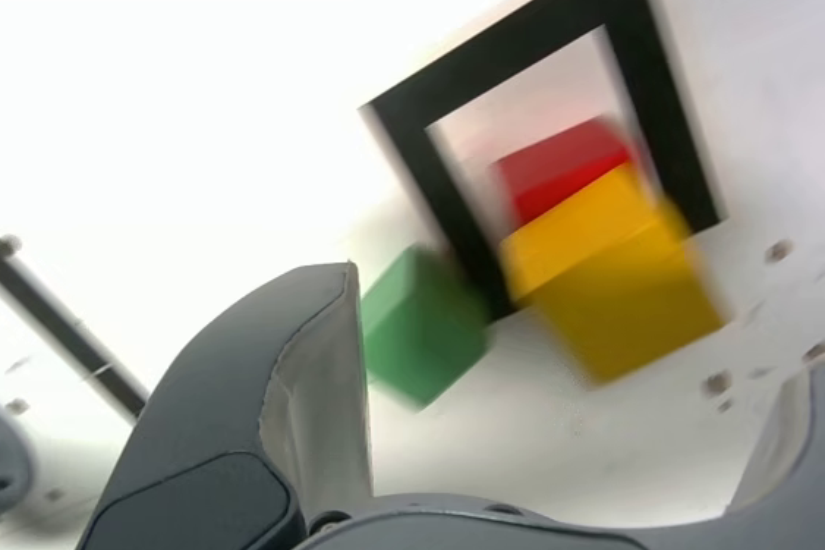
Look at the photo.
the yellow block at pixel [605, 263] aperture needed (centimetres): 3.8
distance from the yellow block at pixel [605, 263] to the green block at pixel [422, 321] (centimetres): 7.3
closest between the green block at pixel [422, 321] and the yellow block at pixel [605, 263]: yellow block
